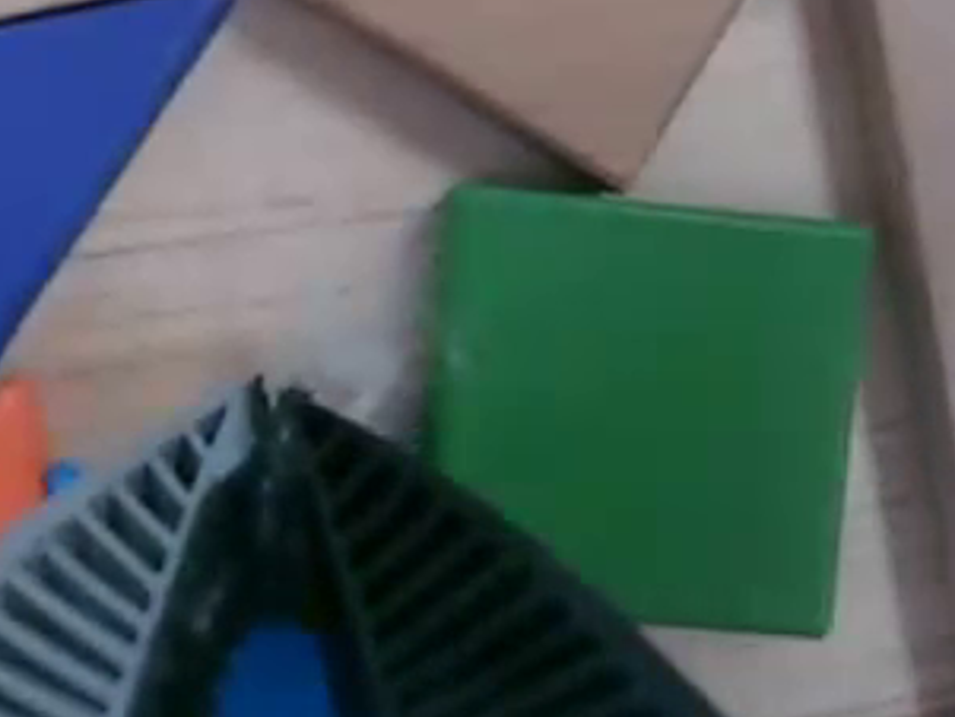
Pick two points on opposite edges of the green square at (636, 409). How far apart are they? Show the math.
Actual size ≈ 3.2 cm
Endpoints: (427, 386), (853, 434)
Size in pixels = √((853 − 427)² + (434 − 386)²) = 429 px
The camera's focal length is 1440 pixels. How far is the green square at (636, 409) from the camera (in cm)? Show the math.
Distance from the camera = focal length × actual size ÷ size in pixels = 1440 × 3.2 ÷ 429 = 10.7 cm
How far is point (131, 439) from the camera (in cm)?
11.4
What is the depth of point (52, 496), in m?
0.10
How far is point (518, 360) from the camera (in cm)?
10.9
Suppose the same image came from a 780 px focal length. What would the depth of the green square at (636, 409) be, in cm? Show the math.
Distance from the camera = focal length × actual size ÷ size in pixels = 780 × 3.2 ÷ 429 = 5.8 cm
